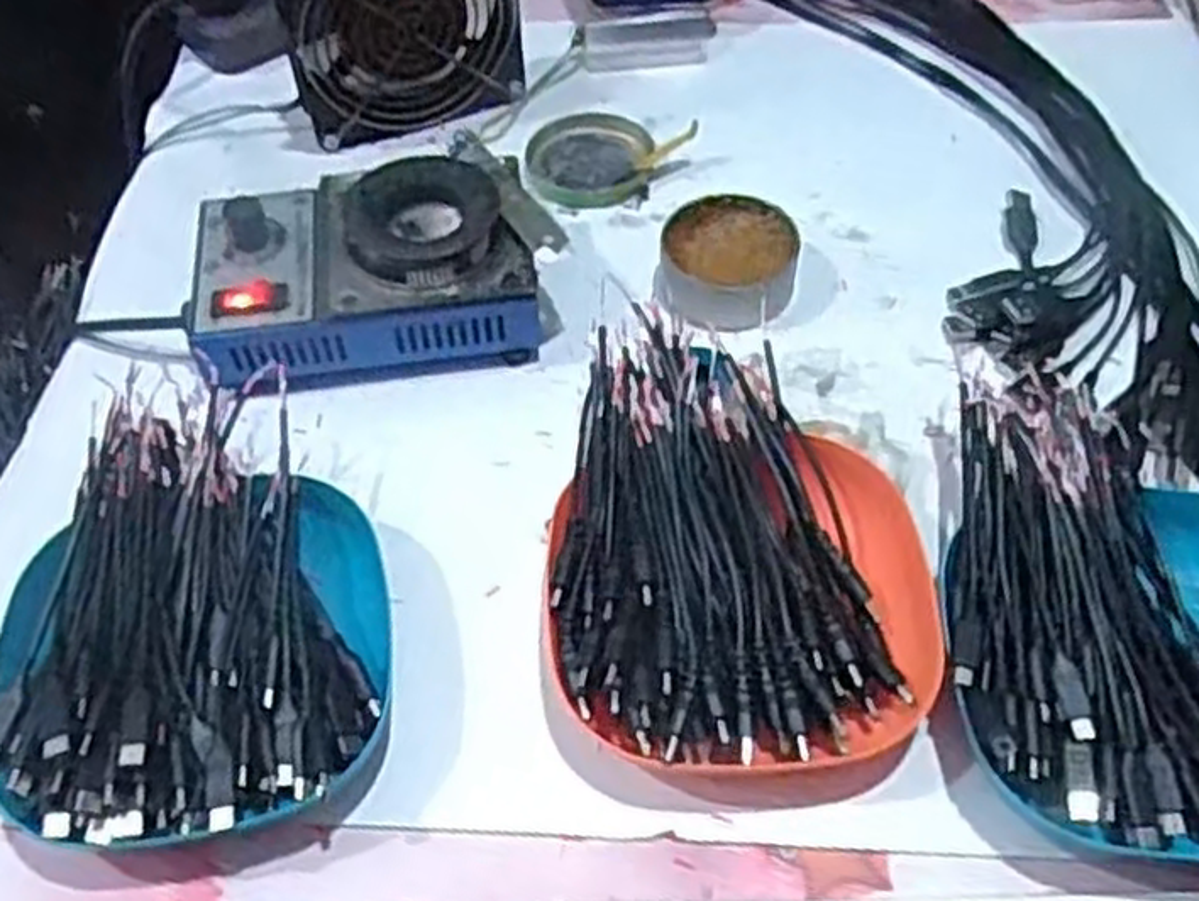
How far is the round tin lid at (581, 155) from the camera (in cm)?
62.4
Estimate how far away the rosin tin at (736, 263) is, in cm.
55.3
